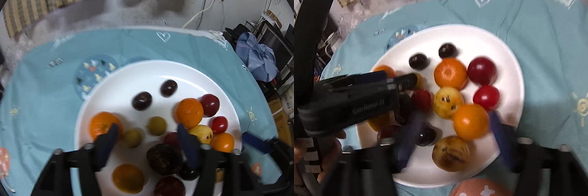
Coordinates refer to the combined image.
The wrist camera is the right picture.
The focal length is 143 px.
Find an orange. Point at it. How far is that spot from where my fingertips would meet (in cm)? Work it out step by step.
Where the fingertips would meet: at (458, 116), depth ≈ 12.9 cm
Orange: at (471, 121), depth ≈ 13.1 cm
Forward = object depth - fingertip depth = 13.1 - 12.9 = 0.2 cm
Right of the fingertips ≈ 1.3 cm
Down from the fingertips ≈ 0.6 cm
Total distance = √(forward² + right² + down²) = √(0.2² + 1.3² + 0.6²) = 1.4 cm
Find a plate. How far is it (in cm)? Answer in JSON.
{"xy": [505, 55], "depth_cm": 18.1}
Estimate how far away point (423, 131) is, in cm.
14.9
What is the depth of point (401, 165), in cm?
6.5
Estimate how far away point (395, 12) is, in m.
0.44
